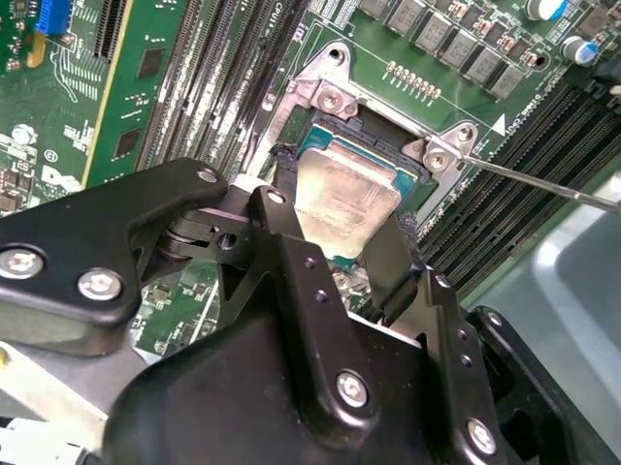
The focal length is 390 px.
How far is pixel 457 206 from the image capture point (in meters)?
0.161

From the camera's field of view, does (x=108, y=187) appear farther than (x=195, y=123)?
No

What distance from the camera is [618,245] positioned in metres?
0.143

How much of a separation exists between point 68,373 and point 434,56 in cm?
13.2

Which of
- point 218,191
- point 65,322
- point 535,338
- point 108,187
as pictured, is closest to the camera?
point 65,322

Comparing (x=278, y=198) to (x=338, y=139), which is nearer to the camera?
(x=278, y=198)

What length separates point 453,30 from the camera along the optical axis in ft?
0.396

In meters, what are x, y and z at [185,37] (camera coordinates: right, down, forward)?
(-0.040, -0.063, 0.125)

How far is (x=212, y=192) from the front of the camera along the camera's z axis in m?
0.102

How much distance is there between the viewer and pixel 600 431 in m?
0.121

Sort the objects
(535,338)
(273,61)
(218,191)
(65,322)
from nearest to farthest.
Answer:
(65,322) < (218,191) < (273,61) < (535,338)

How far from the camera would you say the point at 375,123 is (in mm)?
142

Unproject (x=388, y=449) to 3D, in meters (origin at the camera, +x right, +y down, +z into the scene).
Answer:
(0.013, 0.037, 0.064)

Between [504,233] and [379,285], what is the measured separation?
2.64 inches

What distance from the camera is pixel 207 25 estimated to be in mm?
124

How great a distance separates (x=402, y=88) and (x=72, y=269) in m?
0.116

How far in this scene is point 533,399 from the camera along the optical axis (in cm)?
9.3

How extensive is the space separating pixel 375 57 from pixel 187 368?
0.114 meters

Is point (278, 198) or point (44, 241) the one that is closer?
point (44, 241)

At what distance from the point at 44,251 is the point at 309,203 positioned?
0.324ft

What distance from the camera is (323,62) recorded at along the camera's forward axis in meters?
0.130

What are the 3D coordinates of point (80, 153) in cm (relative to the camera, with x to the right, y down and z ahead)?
(-9.2, -3.1, 15.3)

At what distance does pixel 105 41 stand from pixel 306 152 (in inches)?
2.89
